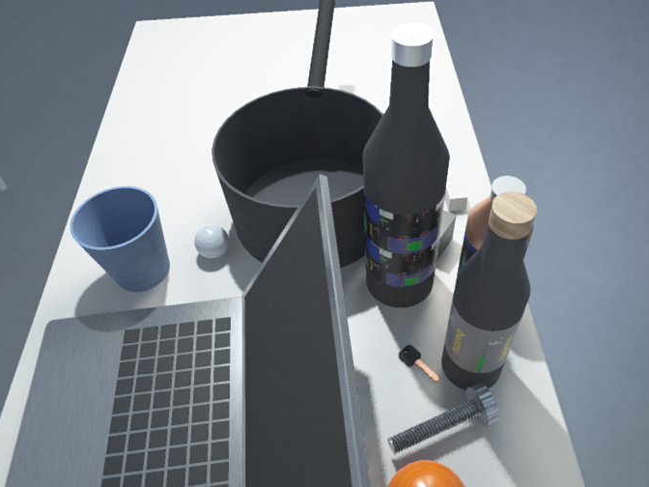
What's the depth to the key seen at (414, 359)?
A: 0.391 meters
B: 0.564 meters
Answer:
B
How far off is the cube seen at (456, 197) from whoever took this picture?
A: 0.676 meters
B: 0.953 meters
Answer:
A
Depth to the cup seen at (119, 226), please.
A: 1.084 meters
B: 1.799 meters
C: 0.653 meters
D: 2.986 meters
Answer:
C
How far from the camera would you say the bottle seen at (490, 296) is?
A: 0.428 meters
B: 0.838 meters
C: 0.218 meters
Answer:
A
Need the camera-distance difference: the surface at (80, 364) minus the surface at (369, 482).
A: 0.152 meters
B: 0.253 meters
Answer:
B
Work out how far the surface at (274, 199) is from the camera's viewpoint.
A: 0.398 meters
B: 0.721 meters
C: 1.305 meters
D: 2.361 meters
Answer:
B
What's the depth to the surface at (513, 400)?
A: 0.533 meters
B: 0.253 meters
C: 1.123 meters
D: 2.368 meters
Answer:
A
What depth does the camera see the surface at (160, 98) at?
A: 0.462 meters
B: 0.883 meters
Answer:
B
